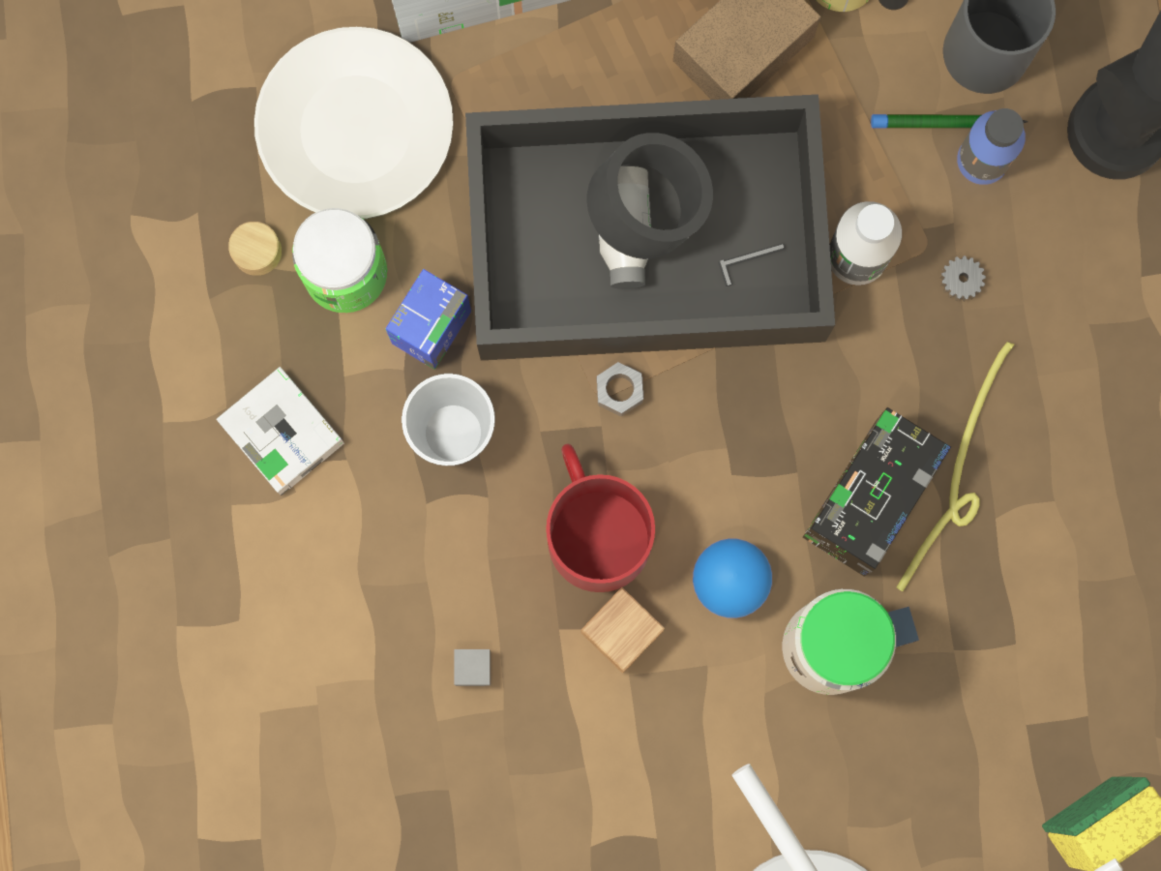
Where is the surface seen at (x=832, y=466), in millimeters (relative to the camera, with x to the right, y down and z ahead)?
(217, 27, 1935)

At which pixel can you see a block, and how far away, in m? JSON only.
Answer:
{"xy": [472, 667], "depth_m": 1.881}

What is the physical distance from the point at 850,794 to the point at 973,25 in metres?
0.683

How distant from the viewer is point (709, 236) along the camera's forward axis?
196.0 cm

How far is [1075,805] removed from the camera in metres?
1.449

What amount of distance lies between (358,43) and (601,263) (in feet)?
0.949

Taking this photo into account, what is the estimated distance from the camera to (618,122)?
6.277 feet

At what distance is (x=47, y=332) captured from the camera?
1952mm

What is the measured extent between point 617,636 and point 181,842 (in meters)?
0.408

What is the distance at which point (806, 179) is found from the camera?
192.4cm

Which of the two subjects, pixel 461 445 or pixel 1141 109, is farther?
pixel 461 445

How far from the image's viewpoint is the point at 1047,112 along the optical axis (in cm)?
198.1

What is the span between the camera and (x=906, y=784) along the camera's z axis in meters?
1.896

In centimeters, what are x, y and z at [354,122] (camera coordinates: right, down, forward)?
(-19.9, -27.6, 197.6)

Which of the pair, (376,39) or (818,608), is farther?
(376,39)

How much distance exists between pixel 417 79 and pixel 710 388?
1.227 ft

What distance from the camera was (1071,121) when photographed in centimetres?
195.9

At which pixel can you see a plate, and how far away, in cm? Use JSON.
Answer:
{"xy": [353, 122], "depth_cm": 197.6}
